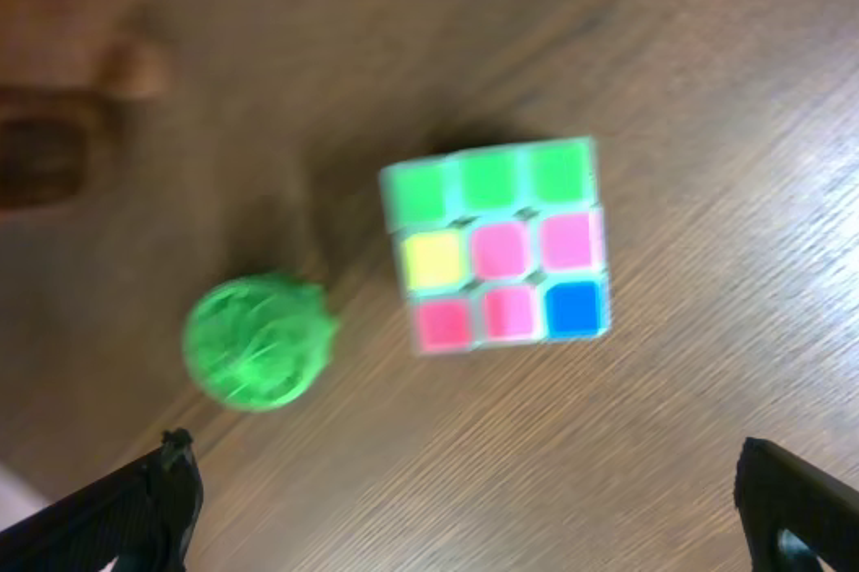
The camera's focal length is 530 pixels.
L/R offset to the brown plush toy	Left: 132 millimeters.
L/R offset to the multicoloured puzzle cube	Right: 11 millimeters.
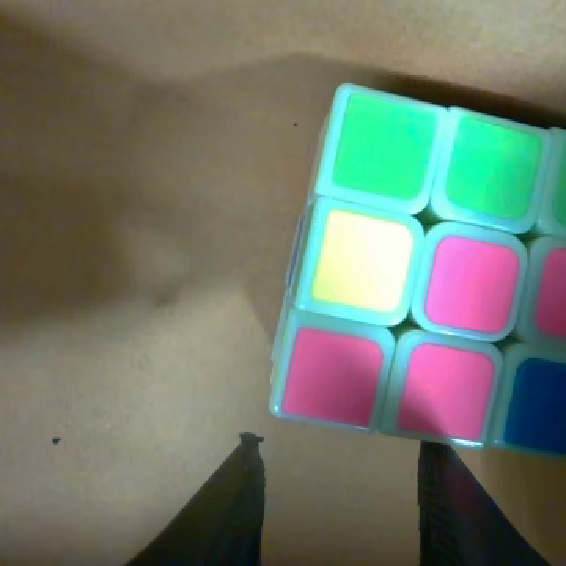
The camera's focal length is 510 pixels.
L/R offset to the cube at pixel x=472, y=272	Right: 24 millimeters.
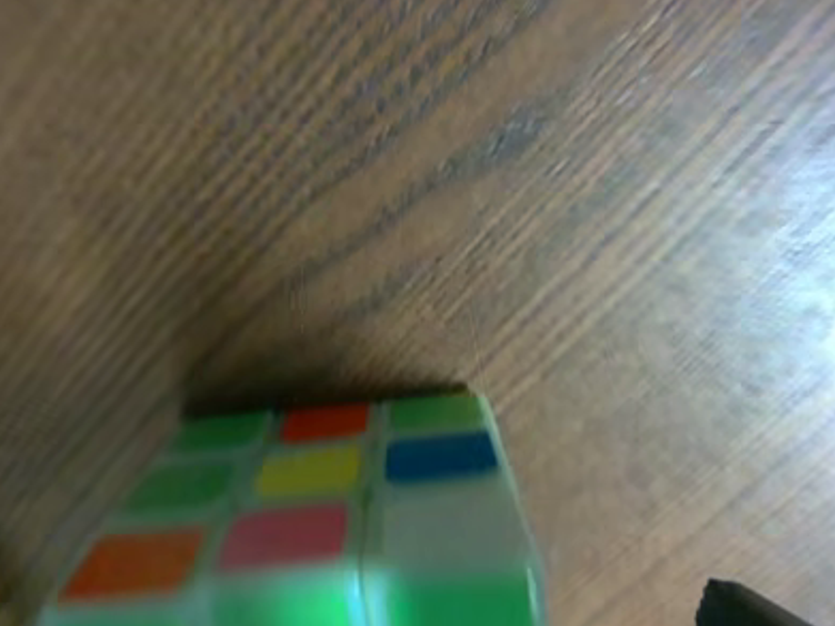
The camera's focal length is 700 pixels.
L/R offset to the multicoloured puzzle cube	Left: 3 millimeters.
